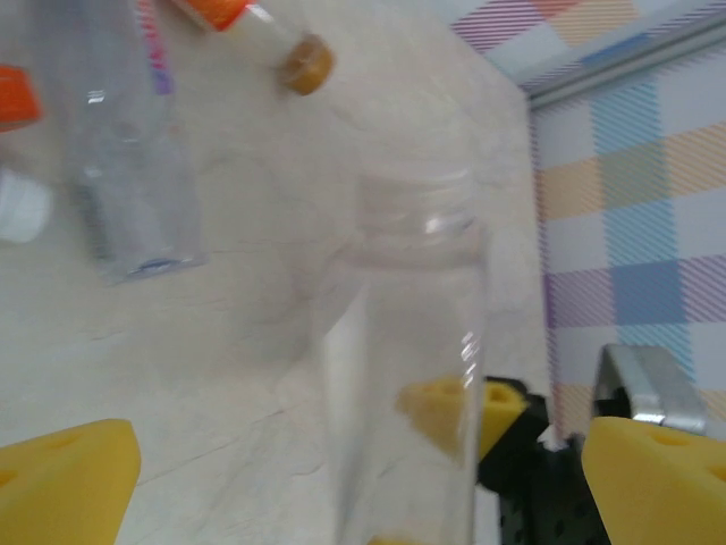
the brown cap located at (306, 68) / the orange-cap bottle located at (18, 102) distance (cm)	17.1
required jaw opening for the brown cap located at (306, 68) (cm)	2.9
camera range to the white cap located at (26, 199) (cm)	18.8
